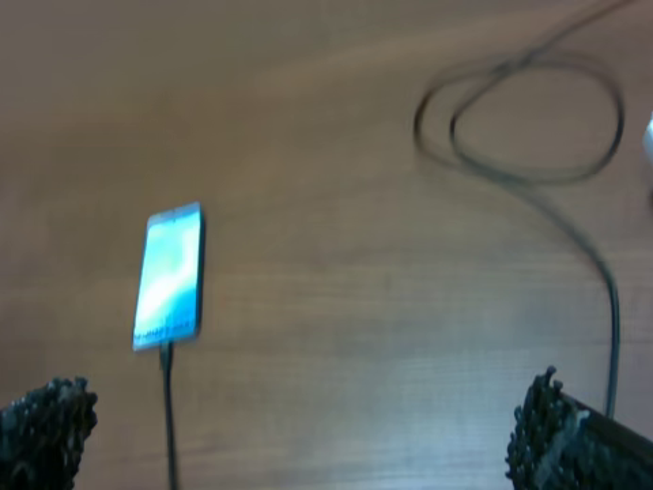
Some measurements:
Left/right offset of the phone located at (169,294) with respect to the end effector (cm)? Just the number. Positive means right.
-15.1
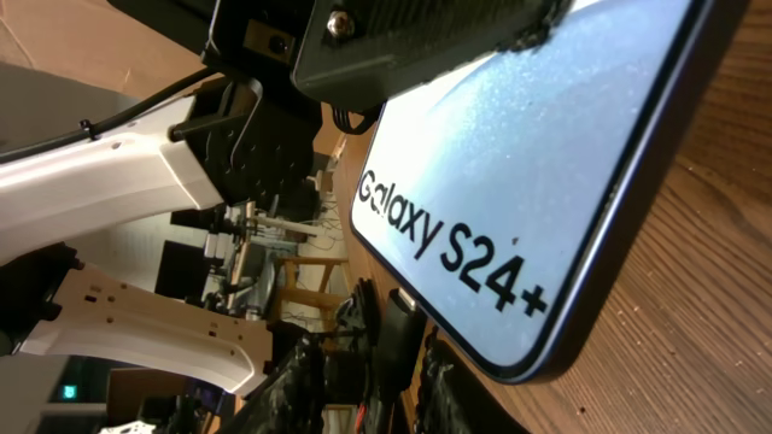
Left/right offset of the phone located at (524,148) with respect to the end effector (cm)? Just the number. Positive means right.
+2.1
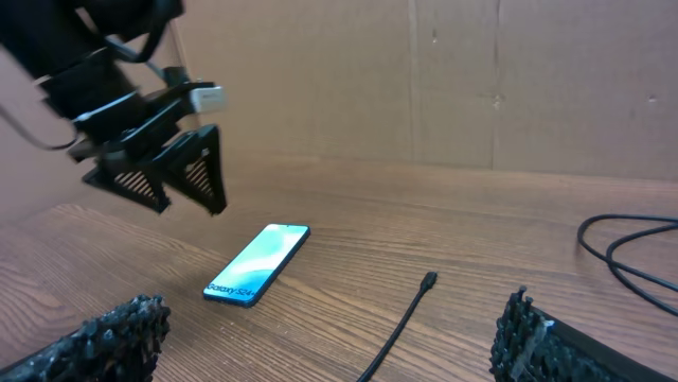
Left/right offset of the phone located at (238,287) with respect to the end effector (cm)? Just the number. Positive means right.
-11.6
